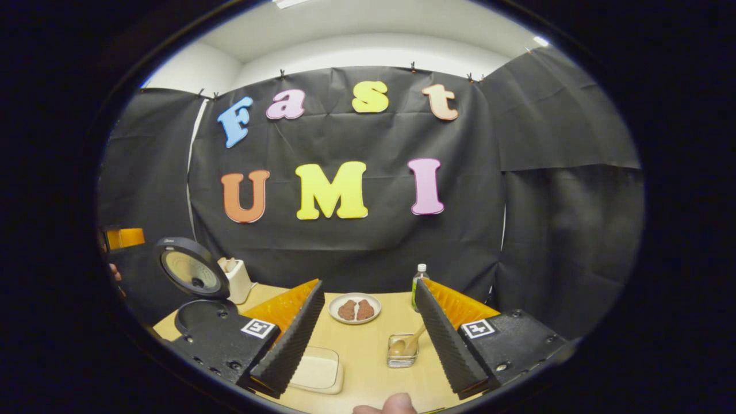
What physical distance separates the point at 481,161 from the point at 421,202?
445 millimetres

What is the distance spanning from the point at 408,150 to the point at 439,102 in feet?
1.44

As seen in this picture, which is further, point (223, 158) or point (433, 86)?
point (433, 86)

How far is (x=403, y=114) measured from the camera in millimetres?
846

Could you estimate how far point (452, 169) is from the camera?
0.84m

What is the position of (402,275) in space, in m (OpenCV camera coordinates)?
(0.169, 0.369, 0.862)

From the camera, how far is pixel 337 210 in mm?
859

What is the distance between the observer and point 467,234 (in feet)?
2.78

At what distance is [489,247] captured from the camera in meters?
0.83

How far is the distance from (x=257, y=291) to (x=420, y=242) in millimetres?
840

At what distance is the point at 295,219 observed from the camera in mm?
843

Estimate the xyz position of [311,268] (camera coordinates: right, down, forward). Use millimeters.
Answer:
(-287, 326, 850)

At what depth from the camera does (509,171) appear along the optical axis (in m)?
0.76

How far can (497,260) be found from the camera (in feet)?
2.71

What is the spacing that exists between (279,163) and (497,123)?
1264mm

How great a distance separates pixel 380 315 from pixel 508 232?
800 millimetres

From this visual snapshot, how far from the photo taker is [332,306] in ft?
2.02

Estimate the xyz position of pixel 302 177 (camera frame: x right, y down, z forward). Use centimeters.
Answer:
(-32.5, -18.3, 84.7)

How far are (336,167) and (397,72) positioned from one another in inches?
32.13

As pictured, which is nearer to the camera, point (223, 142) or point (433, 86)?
point (223, 142)

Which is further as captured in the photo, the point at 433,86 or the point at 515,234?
the point at 433,86
